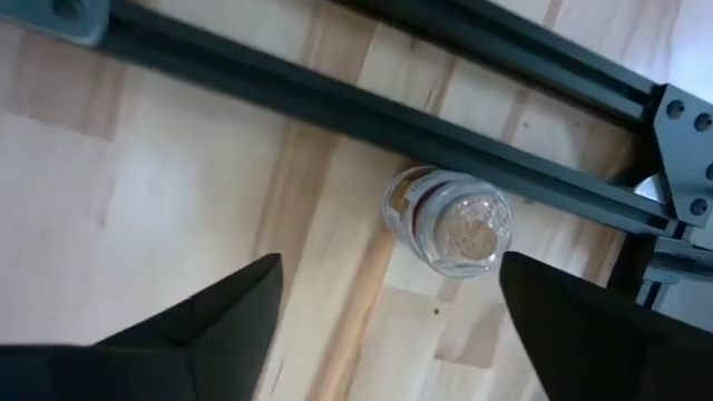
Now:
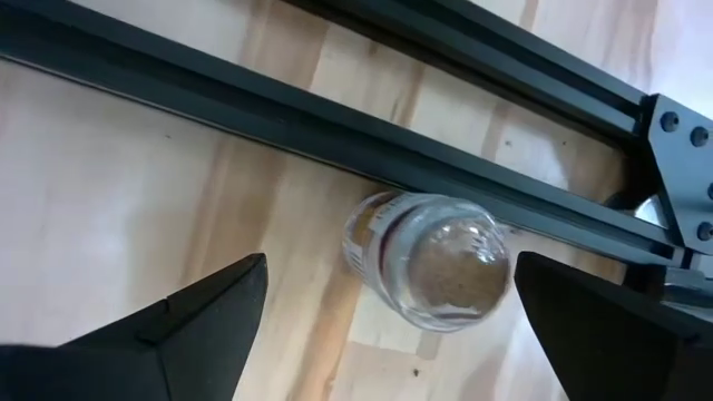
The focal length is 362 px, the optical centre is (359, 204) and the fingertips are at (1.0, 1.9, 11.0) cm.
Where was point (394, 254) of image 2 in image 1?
[424, 219]
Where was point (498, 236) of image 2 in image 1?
[505, 209]
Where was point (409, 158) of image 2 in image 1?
[439, 141]
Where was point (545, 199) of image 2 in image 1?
[554, 177]
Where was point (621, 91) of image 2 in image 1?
[632, 82]
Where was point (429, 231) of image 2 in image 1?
[452, 203]
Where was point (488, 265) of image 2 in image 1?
[495, 231]
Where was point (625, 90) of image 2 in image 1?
[637, 81]
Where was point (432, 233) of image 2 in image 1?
[454, 205]
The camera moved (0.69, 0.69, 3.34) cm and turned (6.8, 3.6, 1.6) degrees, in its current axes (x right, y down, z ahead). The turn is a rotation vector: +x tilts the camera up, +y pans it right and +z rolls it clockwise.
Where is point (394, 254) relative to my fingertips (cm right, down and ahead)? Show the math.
In image 1: (424, 219)
Lens distortion: small
With the camera's turn undone = (424, 219) rotated by (-6.8, -3.6, -1.6) degrees = (402, 261)
Parallax in x = 402 - 394 = 8 px, too small to triangulate
Depth ≈ 10.1 cm
Right of the camera = (x - centre x) × depth / focal length = (394 - 359) × 10.1 / 362 = 1.0 cm
Down from the camera = (y - centre y) × depth / focal length = (254 - 204) × 10.1 / 362 = 1.4 cm
From the fingertips = (right, down, depth) - fingertips = (1.0, 1.4, 10.1) - (1.0, 1.9, 11.0) = (0.0, -0.5, -0.9) cm
Between the fingers? yes
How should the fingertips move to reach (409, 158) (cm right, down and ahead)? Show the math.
In image 1: (439, 141)
Lens distortion: small
With the camera's turn undone = (439, 141) rotated by (-6.8, -3.6, -1.6) degrees = (413, 183)
Parallax in y = 183 - 158 = 25 px
Pixels from centre = 183 - 204 = -21 px
Depth = (focal length × move down - pixels from centre × move ahead) / parallax = (362 × 0.69 - (-21) × 3.34) / 25 = (249.78 - (-70.14)) / 25 = 319.92 / 25 = 12.8 cm
Right of the camera = (x - centre x) × depth / focal length = (409 - 359) × 12.8 / 362 = 1.8 cm
Down from the camera = (y - centre y) × depth / focal length = (158 - 204) × 12.8 / 362 = -1.6 cm
From the fingertips = (right, down, depth) - fingertips = (1.8, -1.6, 12.8) - (1.0, 1.9, 11.0) = (0.8, -3.5, 1.8) cm
Between the fingers? no
